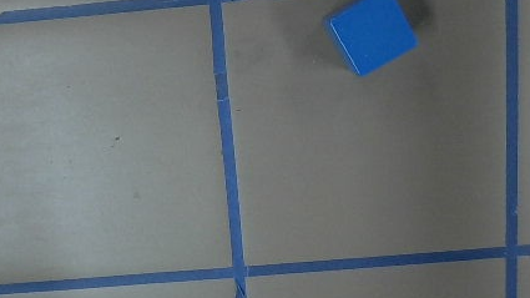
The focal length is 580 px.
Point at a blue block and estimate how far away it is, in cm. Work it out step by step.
Pixel: (373, 34)
Edge pixels: (341, 50), (403, 15)
Size in pixels = √((403 − 341)² + (50 − 15)²) = 71 px
Physical size ≈ 5.1 cm
Distance from the camera = focal length × physical size ÷ size in pixels = 580 × 5.1 ÷ 71 = 41.7 cm
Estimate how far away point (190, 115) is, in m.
0.491
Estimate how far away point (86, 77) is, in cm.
48.7
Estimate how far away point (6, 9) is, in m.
0.478
